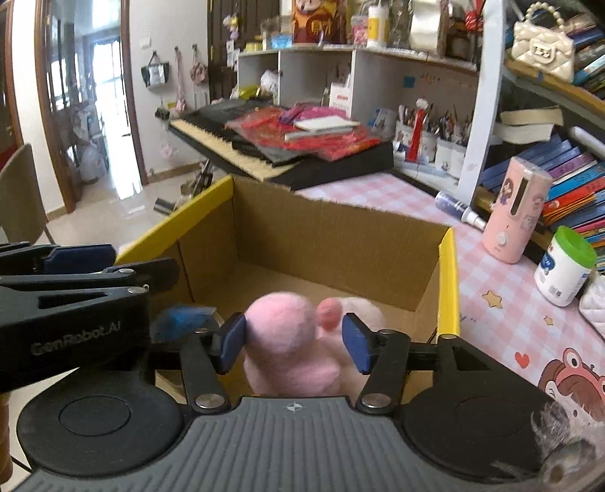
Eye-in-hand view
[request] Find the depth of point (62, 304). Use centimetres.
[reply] Around 6.6 centimetres
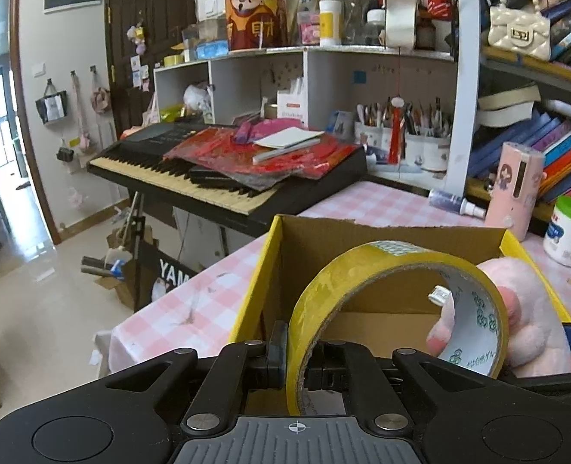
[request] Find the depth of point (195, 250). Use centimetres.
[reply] Around 140.8 centimetres
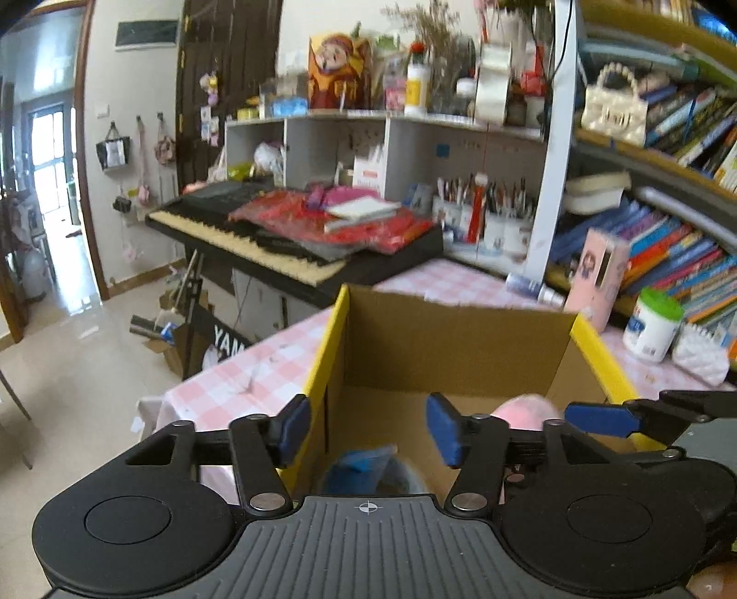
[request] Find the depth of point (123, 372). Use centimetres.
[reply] Around 138.0 centimetres
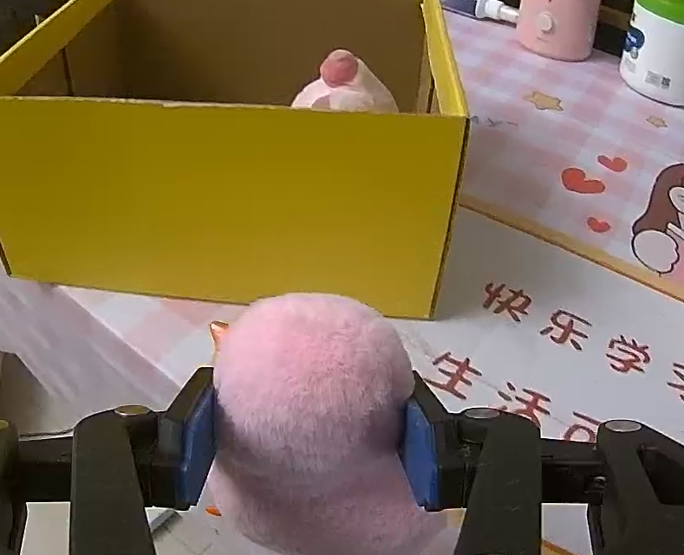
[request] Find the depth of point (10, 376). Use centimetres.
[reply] Around 120.1 centimetres
